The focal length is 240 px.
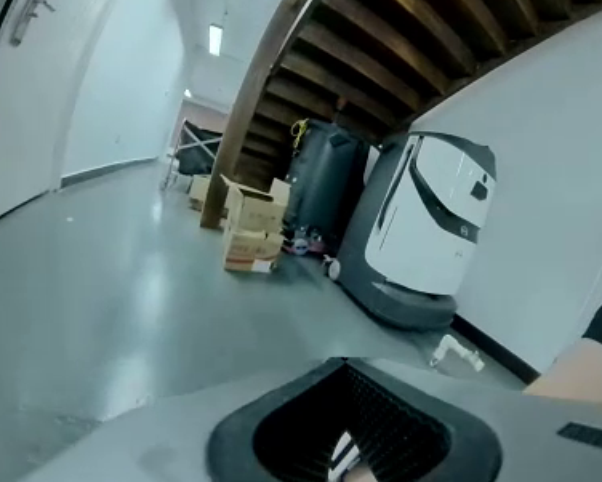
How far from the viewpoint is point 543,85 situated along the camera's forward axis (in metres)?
0.887

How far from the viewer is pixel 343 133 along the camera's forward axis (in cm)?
170.3

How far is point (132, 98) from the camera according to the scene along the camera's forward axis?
2.316 m

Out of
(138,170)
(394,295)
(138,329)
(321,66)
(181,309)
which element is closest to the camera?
(138,329)

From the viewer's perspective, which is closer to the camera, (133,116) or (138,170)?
(133,116)

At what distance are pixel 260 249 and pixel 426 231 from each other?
2.883 feet

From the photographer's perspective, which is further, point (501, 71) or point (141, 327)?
point (501, 71)

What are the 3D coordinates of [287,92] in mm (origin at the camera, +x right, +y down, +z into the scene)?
(-140, -1217, 1811)

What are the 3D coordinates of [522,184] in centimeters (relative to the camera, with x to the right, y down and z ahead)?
(127.0, -33.5, 103.3)

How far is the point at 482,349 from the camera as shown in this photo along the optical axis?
1.131m

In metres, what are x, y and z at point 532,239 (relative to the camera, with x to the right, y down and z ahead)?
(1.244, -0.009, 0.958)

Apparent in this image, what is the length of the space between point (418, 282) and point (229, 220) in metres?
1.173

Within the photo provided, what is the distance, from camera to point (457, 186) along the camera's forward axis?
101.9cm

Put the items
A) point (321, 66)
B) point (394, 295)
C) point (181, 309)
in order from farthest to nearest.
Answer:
point (321, 66) > point (394, 295) > point (181, 309)

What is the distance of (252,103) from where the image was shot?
159.7 cm

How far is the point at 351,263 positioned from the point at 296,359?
74.7 centimetres

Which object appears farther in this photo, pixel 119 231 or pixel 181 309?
pixel 119 231

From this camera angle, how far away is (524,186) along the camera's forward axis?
1.021 m

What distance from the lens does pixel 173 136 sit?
5160 mm

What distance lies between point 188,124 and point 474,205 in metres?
2.784

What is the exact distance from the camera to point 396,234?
1.170 meters

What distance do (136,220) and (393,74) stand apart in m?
2.130

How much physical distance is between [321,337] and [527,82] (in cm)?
199.1
